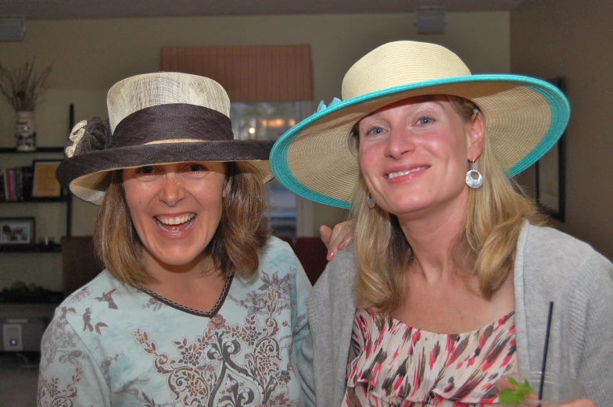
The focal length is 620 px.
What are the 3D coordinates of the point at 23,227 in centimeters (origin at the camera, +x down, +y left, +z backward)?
(26, 302, -660)

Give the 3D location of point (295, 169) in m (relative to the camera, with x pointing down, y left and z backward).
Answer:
(-0.09, 0.03, -1.75)

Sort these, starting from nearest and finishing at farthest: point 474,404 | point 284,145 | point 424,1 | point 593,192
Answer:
point 474,404, point 284,145, point 593,192, point 424,1

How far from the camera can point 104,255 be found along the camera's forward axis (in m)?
1.61

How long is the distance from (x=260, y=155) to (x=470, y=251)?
1.90ft

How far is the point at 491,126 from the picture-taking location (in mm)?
1558

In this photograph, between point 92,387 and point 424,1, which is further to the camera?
point 424,1

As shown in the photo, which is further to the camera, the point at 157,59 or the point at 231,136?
the point at 157,59

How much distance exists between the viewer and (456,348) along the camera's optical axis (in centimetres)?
138

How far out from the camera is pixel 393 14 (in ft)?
21.9

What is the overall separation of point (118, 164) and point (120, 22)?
19.3 feet

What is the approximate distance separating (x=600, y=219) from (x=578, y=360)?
345cm

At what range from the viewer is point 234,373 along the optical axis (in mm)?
1588

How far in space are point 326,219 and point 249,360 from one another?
5.27m

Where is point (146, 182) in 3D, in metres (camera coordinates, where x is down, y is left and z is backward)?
(-0.05, 0.40, -1.54)

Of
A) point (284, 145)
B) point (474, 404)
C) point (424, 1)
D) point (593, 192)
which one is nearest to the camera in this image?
point (474, 404)

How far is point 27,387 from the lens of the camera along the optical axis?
5.36m

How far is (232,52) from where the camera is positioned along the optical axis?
6.61m

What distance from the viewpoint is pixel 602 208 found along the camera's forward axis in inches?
170

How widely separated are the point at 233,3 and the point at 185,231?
16.2 feet

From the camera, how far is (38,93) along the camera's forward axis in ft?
22.1

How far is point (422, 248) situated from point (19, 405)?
4492 mm

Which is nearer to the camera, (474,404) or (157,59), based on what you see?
(474,404)
